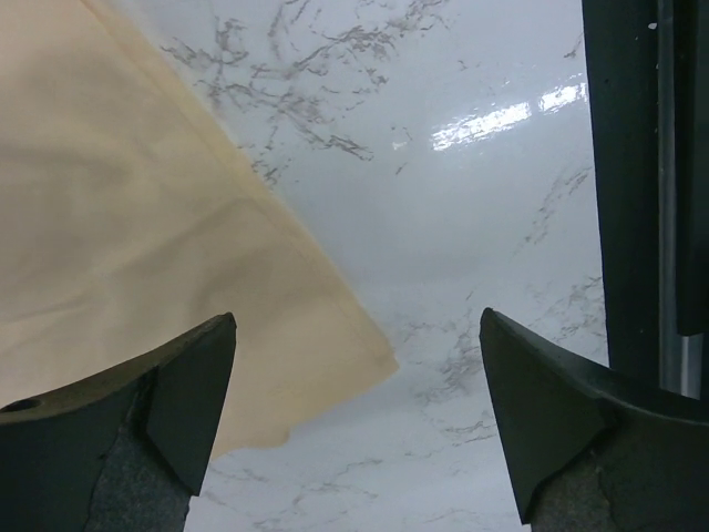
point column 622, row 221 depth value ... 20.1 centimetres.
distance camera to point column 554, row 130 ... 17.7 centimetres.
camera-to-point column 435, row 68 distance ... 16.4 centimetres.
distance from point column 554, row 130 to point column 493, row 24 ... 4.9 centimetres.
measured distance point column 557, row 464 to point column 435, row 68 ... 14.0 centimetres.
